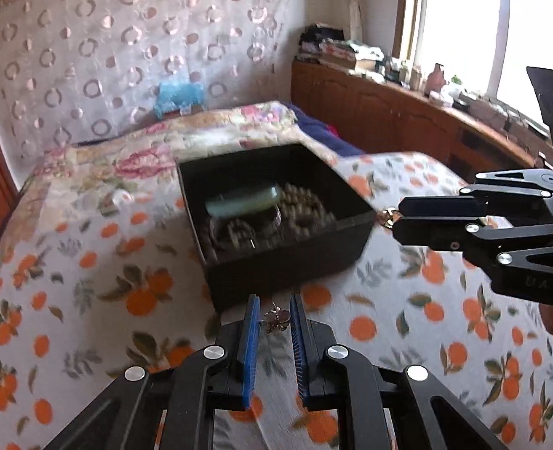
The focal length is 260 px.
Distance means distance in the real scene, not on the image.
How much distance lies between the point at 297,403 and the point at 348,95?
1.806 metres

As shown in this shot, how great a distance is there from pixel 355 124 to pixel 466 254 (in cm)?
170.7

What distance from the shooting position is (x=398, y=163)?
1.211ft

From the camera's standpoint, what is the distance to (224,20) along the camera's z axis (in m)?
1.452

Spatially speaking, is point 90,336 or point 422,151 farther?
point 422,151

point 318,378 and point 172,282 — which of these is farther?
point 172,282

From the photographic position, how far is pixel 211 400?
0.062 metres

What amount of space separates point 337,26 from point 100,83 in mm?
1893

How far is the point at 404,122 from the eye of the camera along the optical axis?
49.55 inches

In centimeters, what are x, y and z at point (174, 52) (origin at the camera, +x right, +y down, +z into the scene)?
(-73.8, -126.6, 147.8)

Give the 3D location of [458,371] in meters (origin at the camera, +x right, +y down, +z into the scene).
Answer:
(0.140, 0.109, 0.138)

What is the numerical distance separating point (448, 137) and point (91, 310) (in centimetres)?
144.6

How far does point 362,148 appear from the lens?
1.627m

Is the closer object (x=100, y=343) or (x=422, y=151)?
(x=100, y=343)

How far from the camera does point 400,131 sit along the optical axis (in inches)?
51.42

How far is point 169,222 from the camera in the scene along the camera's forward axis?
0.787 ft

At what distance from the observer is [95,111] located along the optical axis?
4.619 ft
